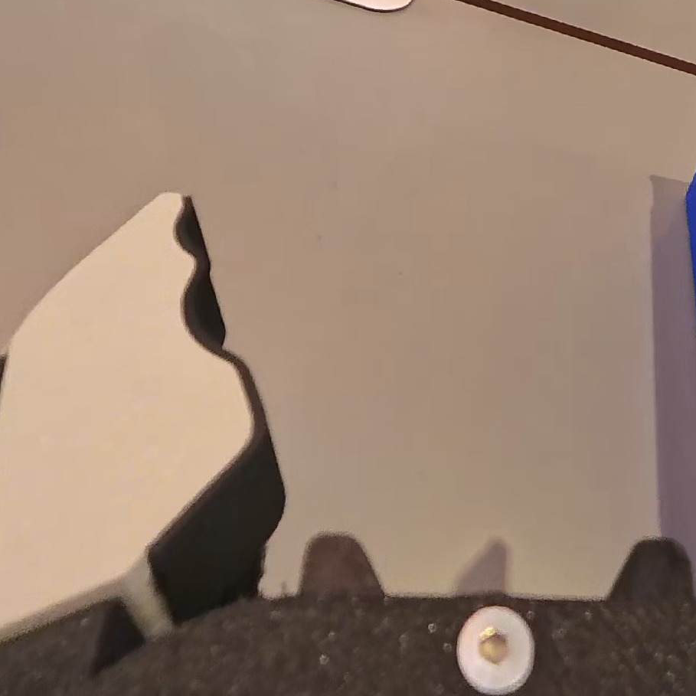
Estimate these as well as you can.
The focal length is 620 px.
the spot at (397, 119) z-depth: 42 cm
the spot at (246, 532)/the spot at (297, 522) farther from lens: the spot at (297, 522)
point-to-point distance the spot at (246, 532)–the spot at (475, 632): 3 cm
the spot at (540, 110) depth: 43 cm
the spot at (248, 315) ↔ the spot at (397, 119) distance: 18 cm
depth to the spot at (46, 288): 35 cm
